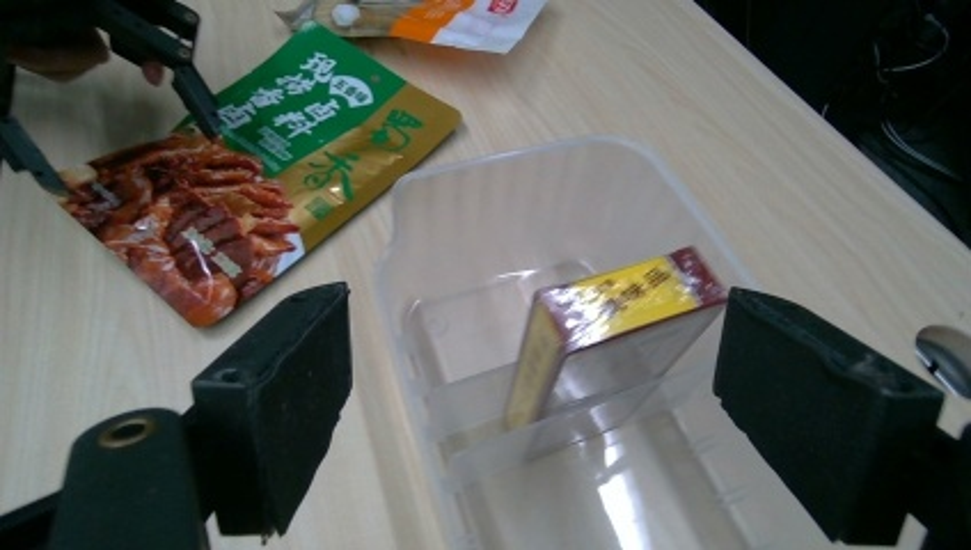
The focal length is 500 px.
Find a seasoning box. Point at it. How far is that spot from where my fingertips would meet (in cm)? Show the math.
Where the fingertips would meet: pixel (524, 304), depth ≈ 11.2 cm
Seasoning box: pixel (614, 324), depth ≈ 14.9 cm
Ahead = object depth − fingertip depth = 14.9 − 11.2 = 3.7 cm
Right of the fingertips ≈ 3.0 cm
Down from the fingertips ≈ 0.8 cm
Distance = √(ahead² + right² + down²) = √(3.7² + 3.0² + 0.8²) = 4.8 cm
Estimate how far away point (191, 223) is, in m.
0.30
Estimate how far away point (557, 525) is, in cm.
23.4
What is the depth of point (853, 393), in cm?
6.6
